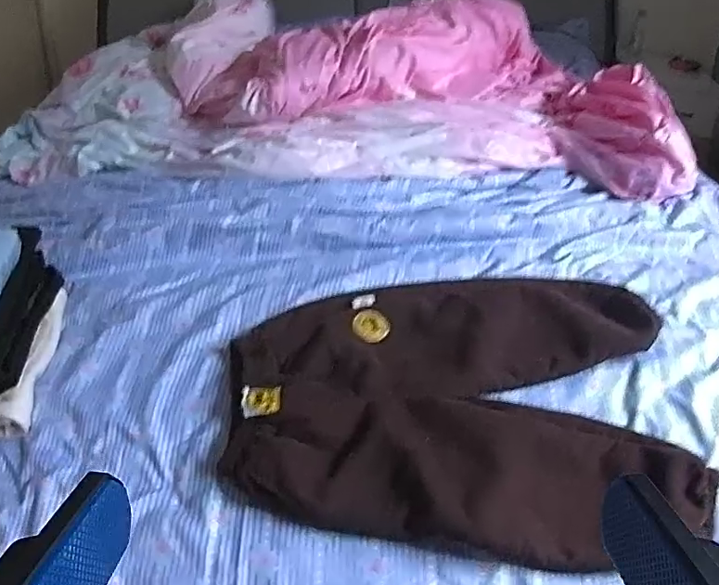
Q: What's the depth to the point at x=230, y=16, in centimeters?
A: 121.3
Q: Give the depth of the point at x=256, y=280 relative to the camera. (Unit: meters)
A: 0.754
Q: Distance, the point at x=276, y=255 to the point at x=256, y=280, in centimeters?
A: 6.0
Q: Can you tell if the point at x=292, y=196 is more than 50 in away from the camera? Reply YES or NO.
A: NO
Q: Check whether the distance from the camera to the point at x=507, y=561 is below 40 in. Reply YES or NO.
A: YES
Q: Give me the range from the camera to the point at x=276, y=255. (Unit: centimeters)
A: 79.8
